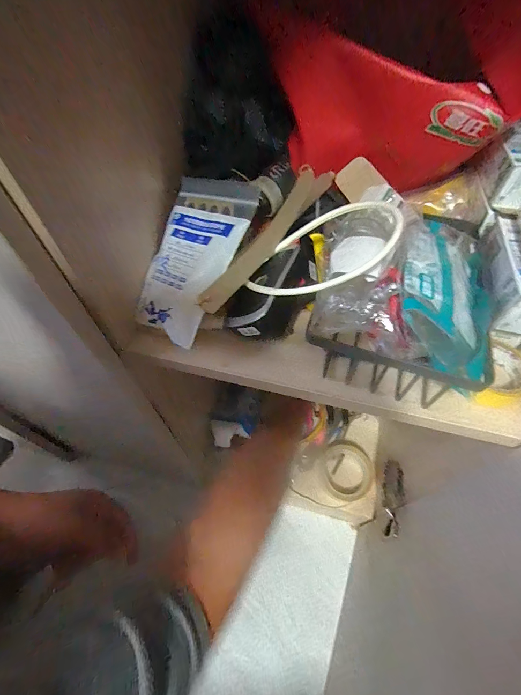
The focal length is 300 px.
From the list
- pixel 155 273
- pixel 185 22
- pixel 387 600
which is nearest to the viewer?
pixel 185 22

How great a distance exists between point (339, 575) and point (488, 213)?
0.63 meters

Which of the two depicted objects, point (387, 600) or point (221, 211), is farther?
point (387, 600)

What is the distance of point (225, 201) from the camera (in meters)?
0.26

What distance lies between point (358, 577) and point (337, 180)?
0.66 meters

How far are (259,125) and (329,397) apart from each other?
27.0 cm

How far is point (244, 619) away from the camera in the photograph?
1.808ft

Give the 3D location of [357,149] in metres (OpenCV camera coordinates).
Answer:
(0.102, -0.208, 0.320)

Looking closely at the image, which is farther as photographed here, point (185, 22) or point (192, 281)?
point (192, 281)

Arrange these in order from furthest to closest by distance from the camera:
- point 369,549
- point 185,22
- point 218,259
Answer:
point 369,549, point 218,259, point 185,22

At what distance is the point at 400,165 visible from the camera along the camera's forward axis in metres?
0.31

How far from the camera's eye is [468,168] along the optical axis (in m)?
0.30

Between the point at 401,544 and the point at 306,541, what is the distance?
0.584ft

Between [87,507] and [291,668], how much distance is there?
447mm

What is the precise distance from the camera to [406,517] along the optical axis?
58.5 centimetres

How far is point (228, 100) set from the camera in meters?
0.25

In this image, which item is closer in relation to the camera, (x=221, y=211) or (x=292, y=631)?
(x=221, y=211)

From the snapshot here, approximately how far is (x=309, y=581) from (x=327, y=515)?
0.392ft

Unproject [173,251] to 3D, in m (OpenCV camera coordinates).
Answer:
(-0.075, -0.083, 0.262)

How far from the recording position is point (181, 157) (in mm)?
259

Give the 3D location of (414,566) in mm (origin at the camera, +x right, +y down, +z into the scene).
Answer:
(271, 385, 535)

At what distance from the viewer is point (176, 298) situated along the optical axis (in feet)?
0.79

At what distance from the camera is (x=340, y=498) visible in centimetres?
56.3
